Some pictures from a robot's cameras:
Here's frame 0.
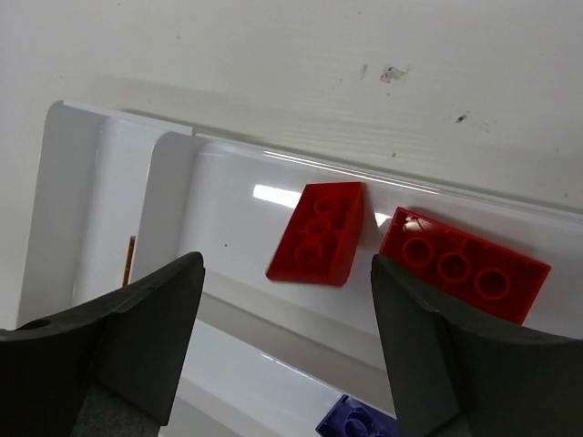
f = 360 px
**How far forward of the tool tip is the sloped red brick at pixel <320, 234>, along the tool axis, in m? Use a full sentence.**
The forward distance from the fingertips along the approach axis to the sloped red brick at pixel <320, 234> is 0.025 meters.

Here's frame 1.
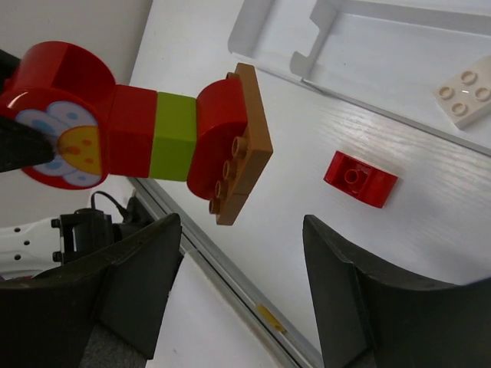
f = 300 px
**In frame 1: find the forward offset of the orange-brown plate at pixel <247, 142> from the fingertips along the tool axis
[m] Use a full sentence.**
Only counting the approach direction, the orange-brown plate at pixel <247, 142> is forward of the fingertip plane by 0.016 meters.

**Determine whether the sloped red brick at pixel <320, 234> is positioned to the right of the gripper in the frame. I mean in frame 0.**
Yes

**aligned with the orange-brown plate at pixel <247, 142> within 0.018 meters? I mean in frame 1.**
No

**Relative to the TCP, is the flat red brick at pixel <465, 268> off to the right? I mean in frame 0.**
Yes

